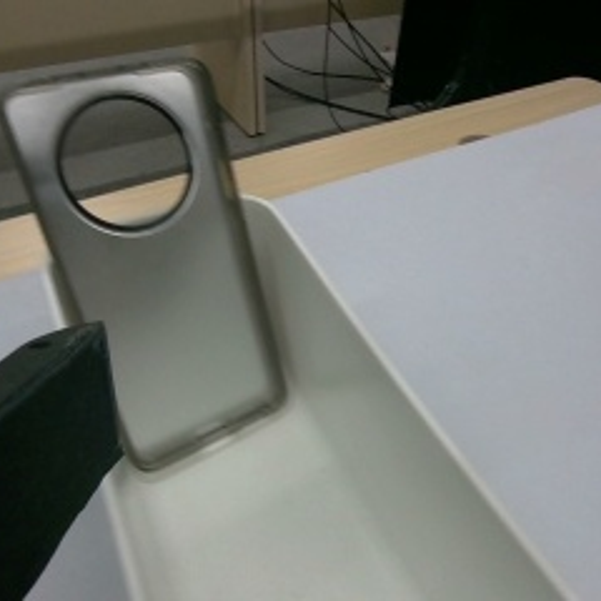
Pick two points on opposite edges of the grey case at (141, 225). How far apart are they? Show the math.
Physical size ≈ 16.3 cm
Edge pixels: (98, 72), (204, 443)
Size in pixels = √((204 − 98)² + (443 − 72)²) = 386 px
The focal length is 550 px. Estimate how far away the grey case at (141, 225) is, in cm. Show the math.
Distance from the camera = focal length × physical size / size in pixels = 550 × 16.3 / 386 = 23.2 cm
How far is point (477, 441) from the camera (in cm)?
27.0
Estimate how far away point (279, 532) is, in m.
0.232
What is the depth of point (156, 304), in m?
0.226
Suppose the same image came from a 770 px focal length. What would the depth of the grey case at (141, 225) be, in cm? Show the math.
Distance from the camera = focal length × physical size / size in pixels = 770 × 16.3 / 386 = 32.5 cm
